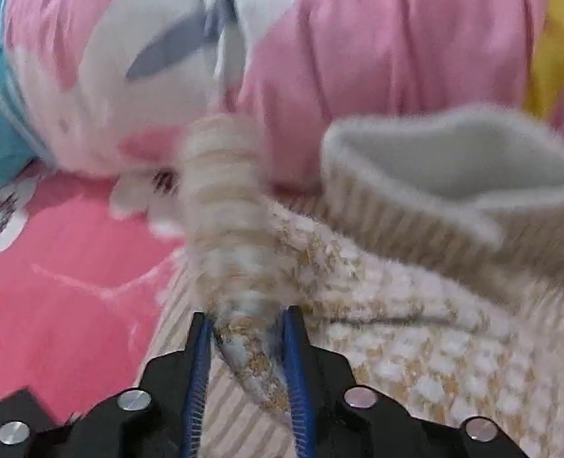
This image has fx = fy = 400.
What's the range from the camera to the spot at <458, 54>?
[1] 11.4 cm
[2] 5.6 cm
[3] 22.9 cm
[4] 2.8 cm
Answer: 3
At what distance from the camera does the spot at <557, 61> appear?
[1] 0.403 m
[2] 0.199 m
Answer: 2
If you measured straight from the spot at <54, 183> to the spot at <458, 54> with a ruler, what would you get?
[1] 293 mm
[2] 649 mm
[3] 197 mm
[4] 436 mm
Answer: 2
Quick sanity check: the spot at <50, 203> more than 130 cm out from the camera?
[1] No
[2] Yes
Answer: 1
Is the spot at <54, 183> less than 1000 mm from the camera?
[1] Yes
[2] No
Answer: 1
